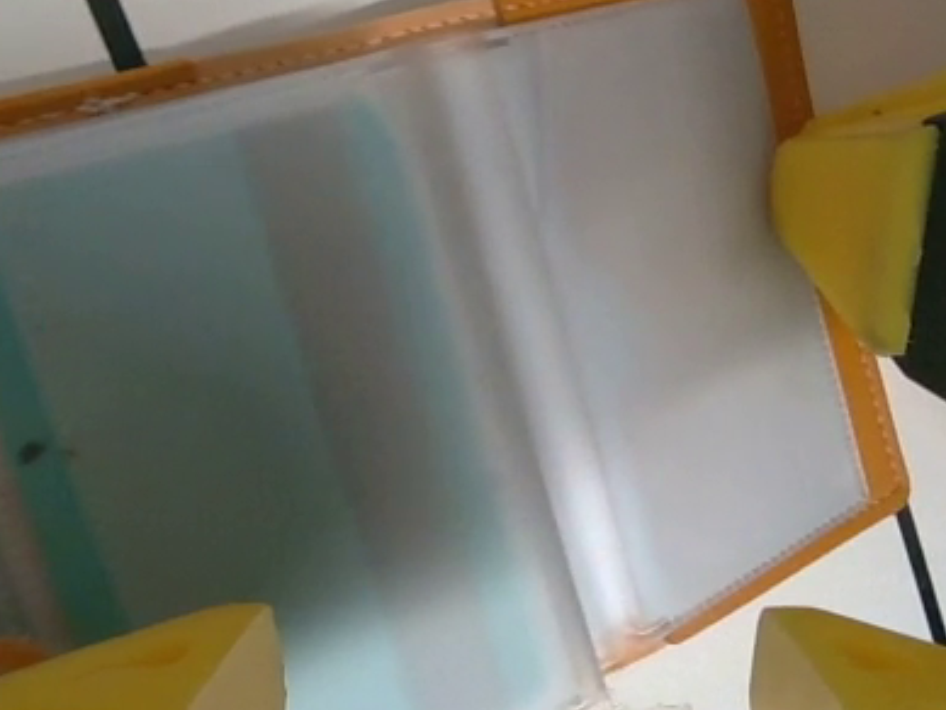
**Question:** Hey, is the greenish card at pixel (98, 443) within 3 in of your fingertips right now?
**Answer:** Yes.

